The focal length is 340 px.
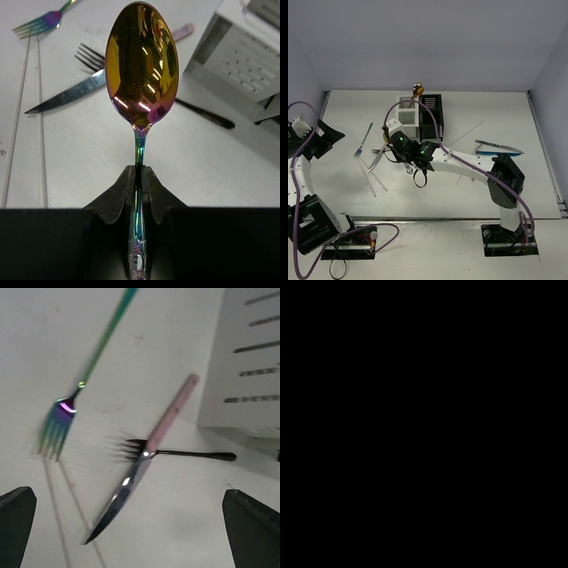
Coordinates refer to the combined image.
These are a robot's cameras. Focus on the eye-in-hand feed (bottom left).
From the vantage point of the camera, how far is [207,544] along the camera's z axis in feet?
1.452

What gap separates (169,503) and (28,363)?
22.1 centimetres

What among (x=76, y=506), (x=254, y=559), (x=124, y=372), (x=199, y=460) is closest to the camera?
(x=254, y=559)

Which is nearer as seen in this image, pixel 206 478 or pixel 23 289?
pixel 23 289

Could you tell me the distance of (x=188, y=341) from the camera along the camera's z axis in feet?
1.359

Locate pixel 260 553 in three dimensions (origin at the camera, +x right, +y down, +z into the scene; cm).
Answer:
(3.8, 4.0, 10.4)

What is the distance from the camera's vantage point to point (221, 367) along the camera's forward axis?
1.383 feet

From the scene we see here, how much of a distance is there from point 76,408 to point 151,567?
20.3 centimetres

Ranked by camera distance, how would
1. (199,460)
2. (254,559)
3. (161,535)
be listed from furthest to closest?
(199,460) > (161,535) > (254,559)

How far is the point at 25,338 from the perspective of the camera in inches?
11.40

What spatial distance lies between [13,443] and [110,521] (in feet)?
0.407

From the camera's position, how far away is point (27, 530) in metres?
0.140

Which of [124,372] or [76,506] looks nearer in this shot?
[76,506]

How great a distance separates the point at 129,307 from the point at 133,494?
0.195 metres

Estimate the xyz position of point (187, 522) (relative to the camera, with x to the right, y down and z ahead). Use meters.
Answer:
(0.060, 0.119, 0.417)

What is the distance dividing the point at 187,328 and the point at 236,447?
178mm

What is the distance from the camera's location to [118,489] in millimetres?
346

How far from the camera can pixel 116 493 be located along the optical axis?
1.128ft

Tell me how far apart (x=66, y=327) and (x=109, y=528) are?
0.200 metres

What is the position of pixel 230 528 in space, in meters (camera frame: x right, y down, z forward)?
(0.038, 0.043, 0.139)

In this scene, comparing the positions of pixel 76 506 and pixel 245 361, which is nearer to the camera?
pixel 76 506

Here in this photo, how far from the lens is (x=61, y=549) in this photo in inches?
12.13

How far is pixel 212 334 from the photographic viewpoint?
1.447 ft
